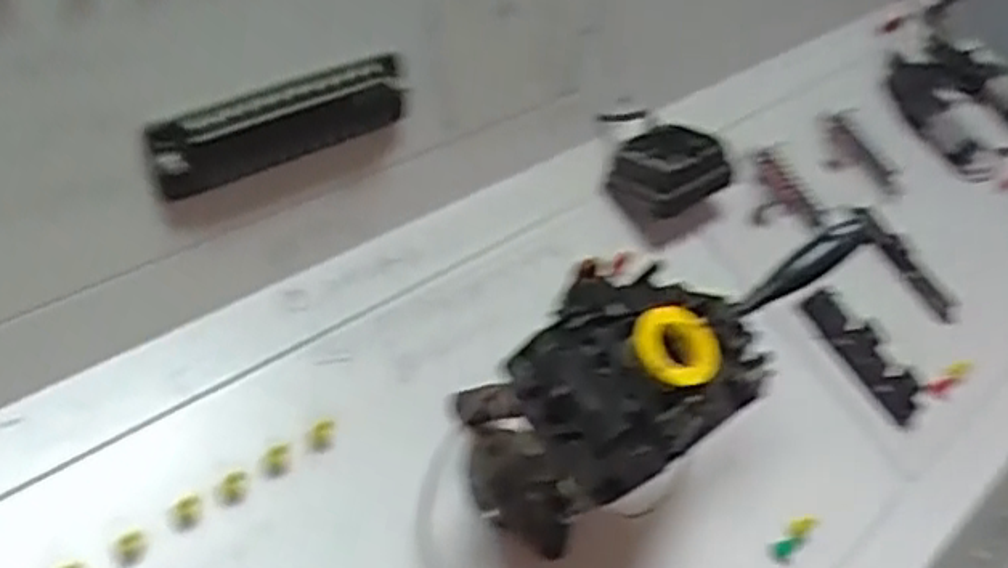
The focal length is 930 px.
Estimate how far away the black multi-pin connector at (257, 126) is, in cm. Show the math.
Edges: (149, 170), (402, 87)
Physical size ≈ 17.8 cm
Size in the image = sqrt((402 - 149)^2 + (170 - 87)^2) = 266 px
Depth = focal length * physical size / size in the image = 930 * 17.8 / 266 = 62.2 cm
